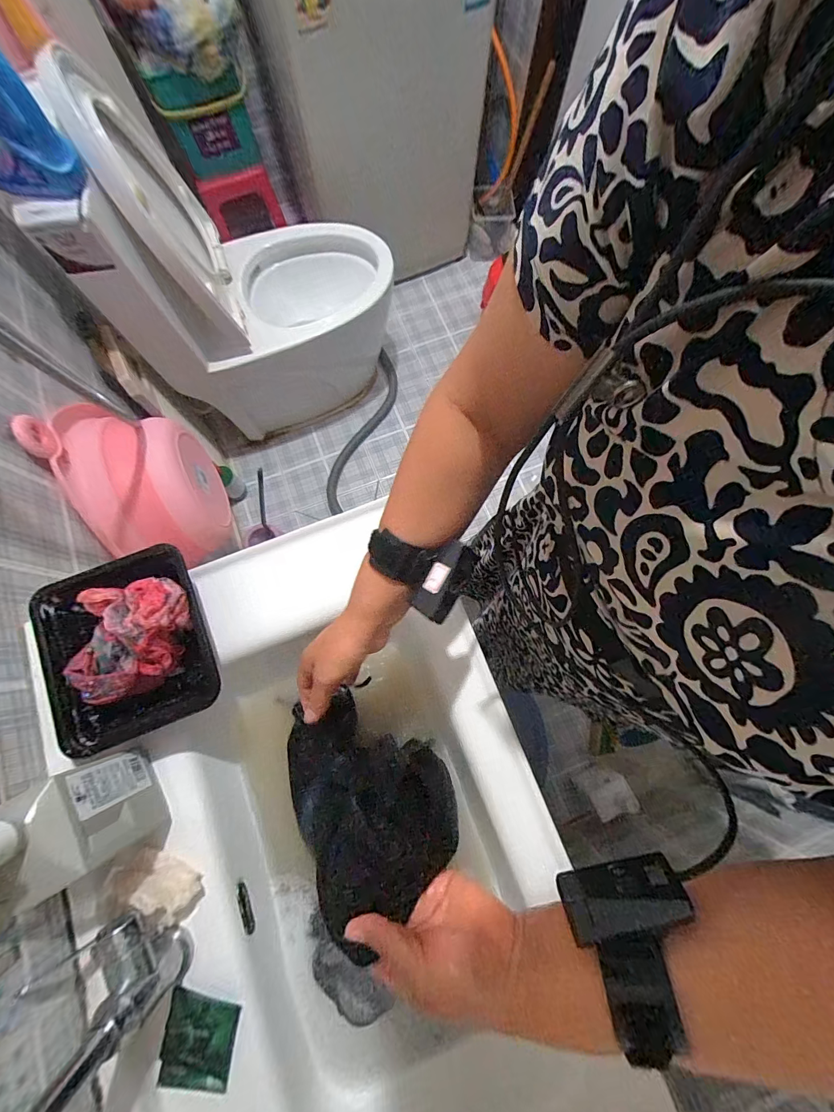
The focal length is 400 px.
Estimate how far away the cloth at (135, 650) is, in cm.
43.1
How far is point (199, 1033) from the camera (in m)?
0.39
